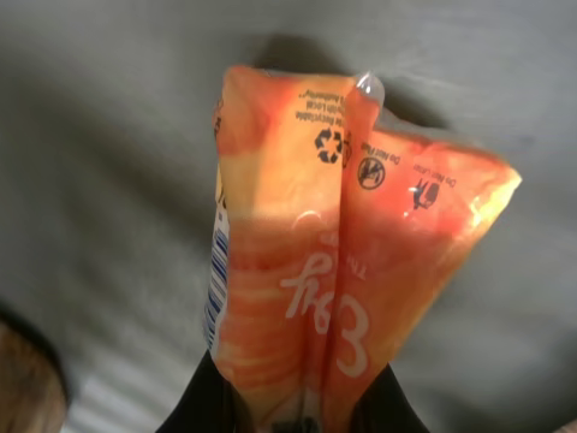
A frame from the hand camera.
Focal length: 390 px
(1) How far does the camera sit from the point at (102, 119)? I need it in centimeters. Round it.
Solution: 9 cm.
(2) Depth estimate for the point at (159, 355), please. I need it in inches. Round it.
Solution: The point at (159, 355) sits about 5 in away.
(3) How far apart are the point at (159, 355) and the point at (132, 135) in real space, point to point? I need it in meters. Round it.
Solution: Around 0.07 m.
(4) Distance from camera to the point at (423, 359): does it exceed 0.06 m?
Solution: yes
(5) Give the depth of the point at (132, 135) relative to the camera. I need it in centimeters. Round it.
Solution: Close to 9 cm.
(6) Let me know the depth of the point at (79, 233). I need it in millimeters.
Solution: It's 104 mm away.
